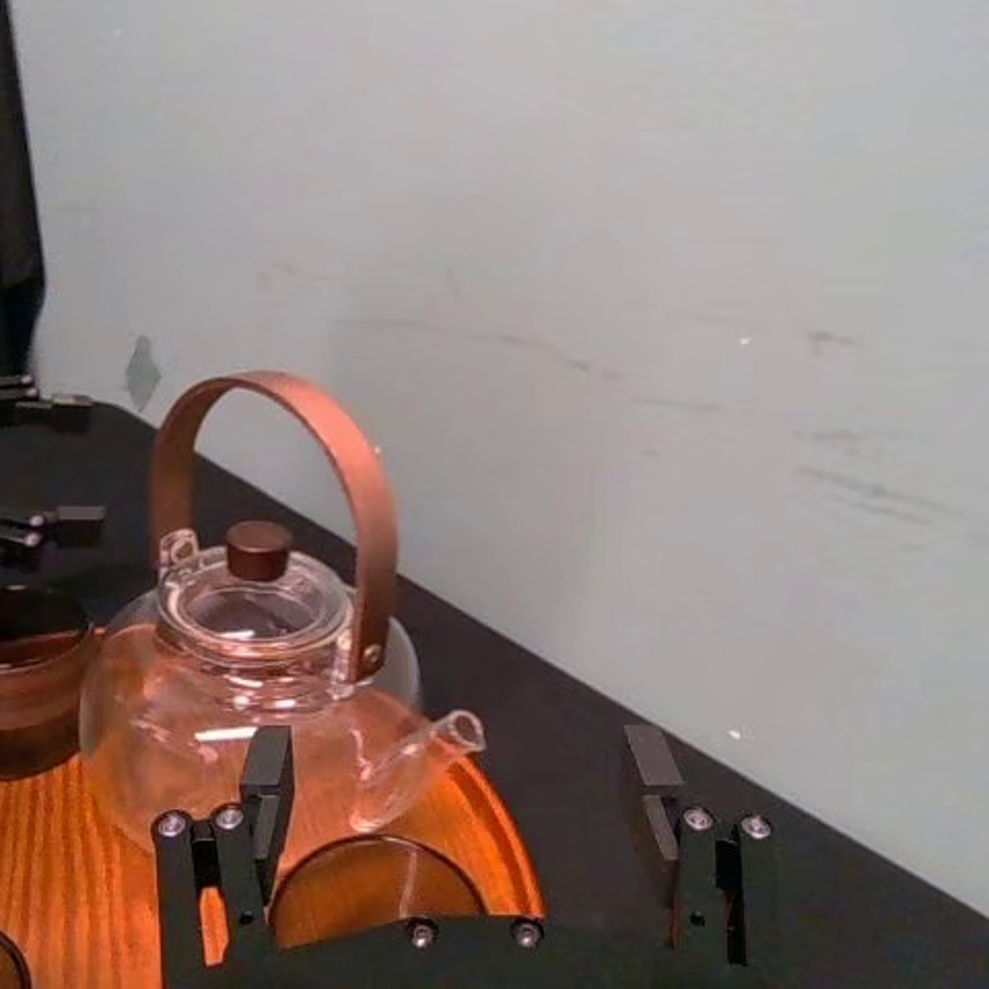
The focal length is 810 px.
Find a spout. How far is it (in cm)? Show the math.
Location: (394, 781)
Edges: (395, 746), (426, 787)
Apparent size = √((426 - 395)² + (787 - 746)²) = 51 px
True size ≈ 2.0 cm
Distance = focal length · true size / apparent size = 810 · 2.0 / 51 = 31.8 cm
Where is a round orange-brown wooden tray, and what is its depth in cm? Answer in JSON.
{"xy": [23, 856], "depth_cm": 31.2}
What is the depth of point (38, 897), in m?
0.295
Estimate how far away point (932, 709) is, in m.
0.356
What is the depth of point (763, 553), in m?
0.397
